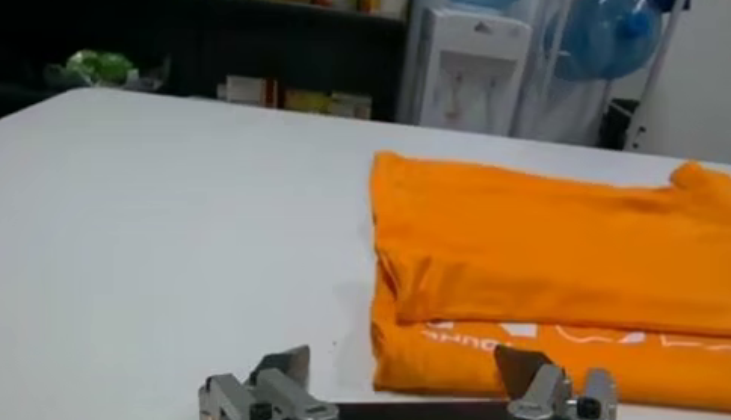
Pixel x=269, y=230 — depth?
34.2 centimetres.
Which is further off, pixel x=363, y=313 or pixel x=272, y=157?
Pixel x=272, y=157.
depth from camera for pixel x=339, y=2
172.1 centimetres.
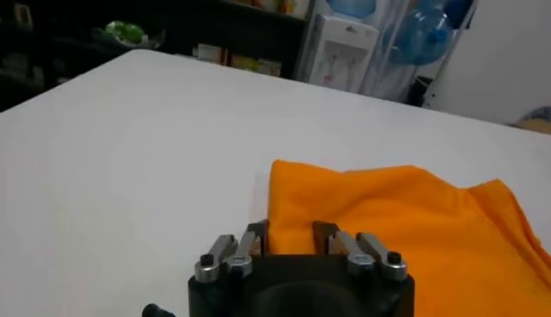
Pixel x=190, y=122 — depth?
36.0 centimetres.
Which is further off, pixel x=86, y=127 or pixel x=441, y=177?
Pixel x=441, y=177.
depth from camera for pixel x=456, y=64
189.8 centimetres.
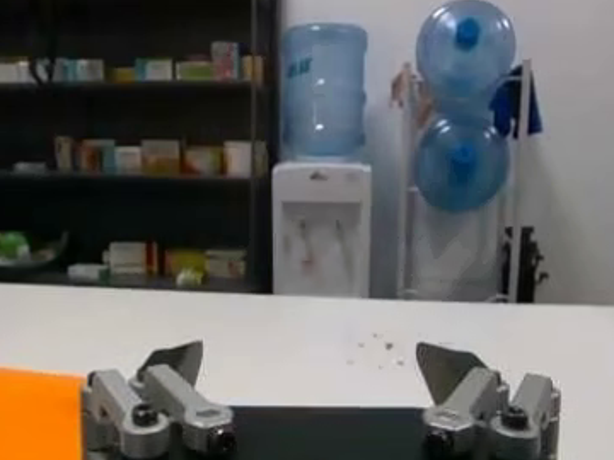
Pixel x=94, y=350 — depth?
57.0 centimetres.
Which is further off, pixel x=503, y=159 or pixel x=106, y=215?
Pixel x=106, y=215.
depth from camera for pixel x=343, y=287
175.9 centimetres.
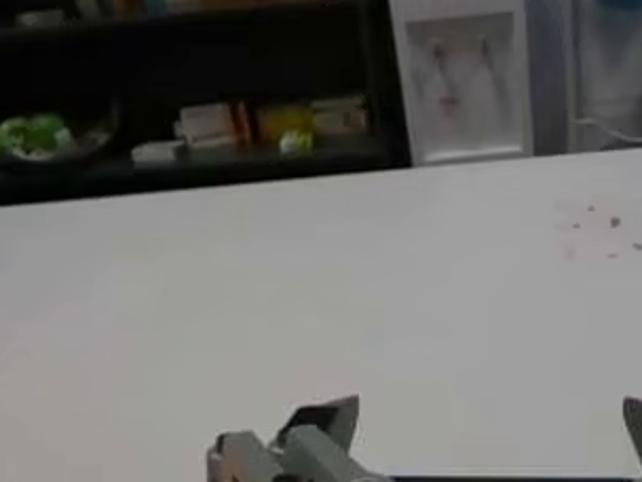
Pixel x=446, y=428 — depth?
34.2 centimetres.
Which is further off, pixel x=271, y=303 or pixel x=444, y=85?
Pixel x=444, y=85.
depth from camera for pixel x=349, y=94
199.2 centimetres.
